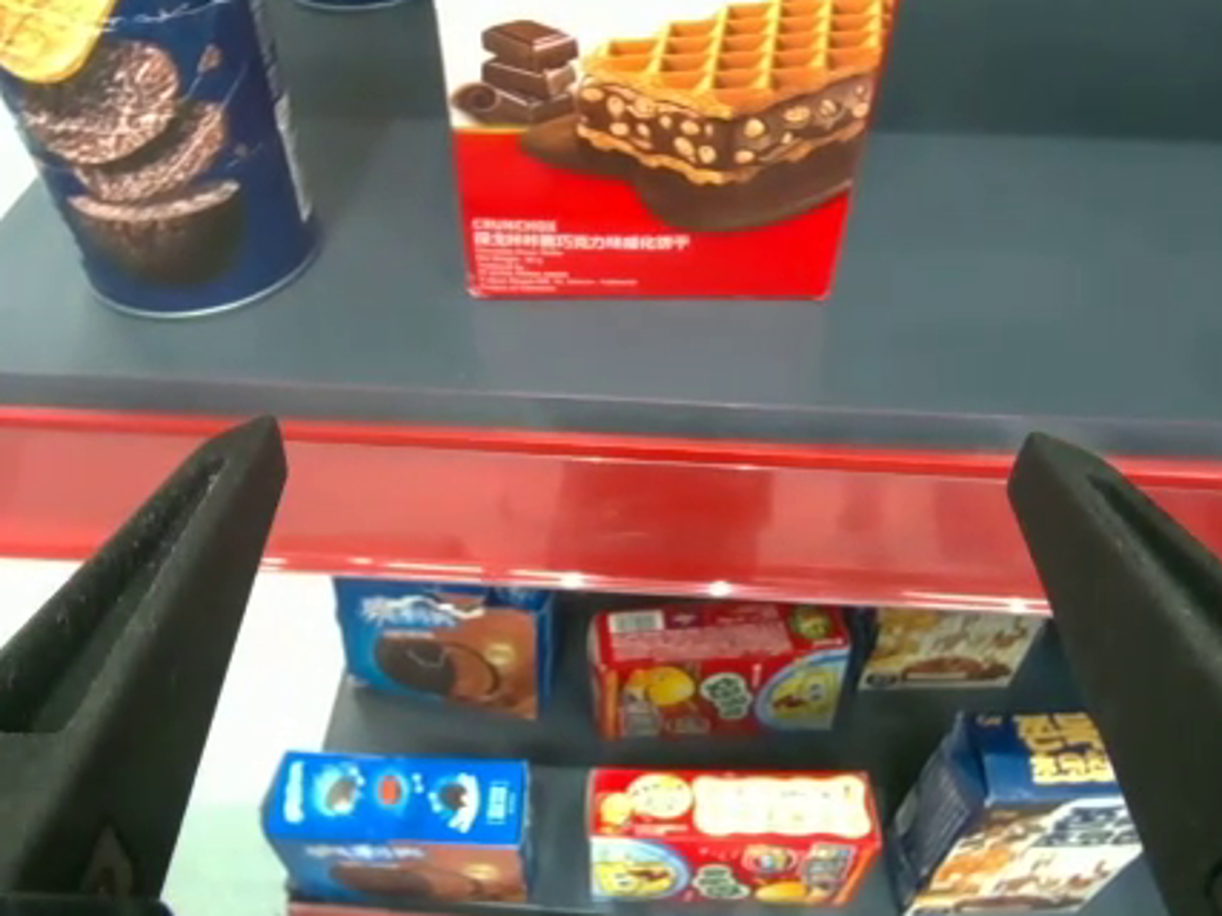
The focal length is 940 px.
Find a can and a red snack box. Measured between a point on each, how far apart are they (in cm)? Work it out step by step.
Can: pixel (130, 67), depth: about 20.3 cm
Red snack box: pixel (708, 834), depth: about 47.5 cm
Offset across the image: about 31.0 cm
Depth offset = 47.5 - 20.3 = 27.2 cm
Total distance = sqrt(offset across the image^2 + depth offset^2) = sqrt(31.0^2 + 27.2^2) = 41.2 cm
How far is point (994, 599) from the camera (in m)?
0.234
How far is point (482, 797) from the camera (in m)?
0.490
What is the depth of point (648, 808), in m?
0.484
